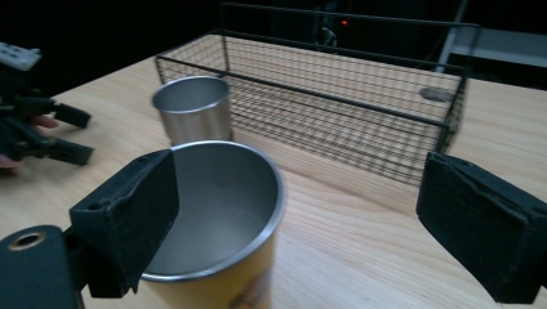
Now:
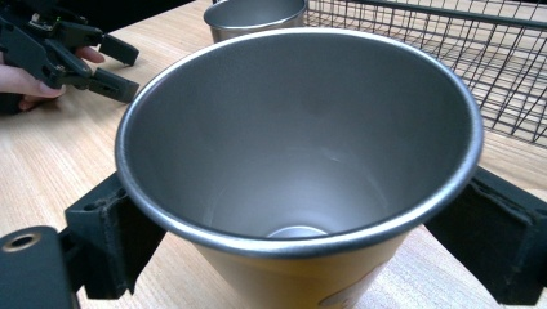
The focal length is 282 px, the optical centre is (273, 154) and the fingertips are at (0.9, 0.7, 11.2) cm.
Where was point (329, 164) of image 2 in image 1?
[237, 216]
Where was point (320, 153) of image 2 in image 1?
[230, 210]
